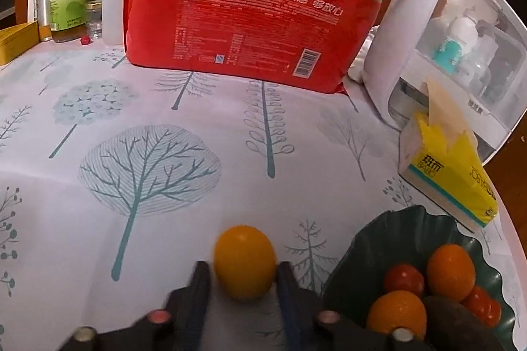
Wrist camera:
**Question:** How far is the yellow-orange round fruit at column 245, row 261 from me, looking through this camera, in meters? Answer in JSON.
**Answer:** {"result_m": 0.111}

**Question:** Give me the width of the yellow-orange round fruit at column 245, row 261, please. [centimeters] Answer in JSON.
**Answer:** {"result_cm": 2.9}

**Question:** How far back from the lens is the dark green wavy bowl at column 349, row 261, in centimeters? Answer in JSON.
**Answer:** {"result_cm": 12.0}

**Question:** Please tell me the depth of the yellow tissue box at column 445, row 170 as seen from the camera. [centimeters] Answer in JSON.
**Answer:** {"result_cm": 19.2}

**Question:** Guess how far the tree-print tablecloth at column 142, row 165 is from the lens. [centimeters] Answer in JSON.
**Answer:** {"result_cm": 16.4}

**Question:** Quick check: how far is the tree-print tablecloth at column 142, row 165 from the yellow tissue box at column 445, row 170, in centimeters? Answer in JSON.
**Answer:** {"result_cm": 27.3}

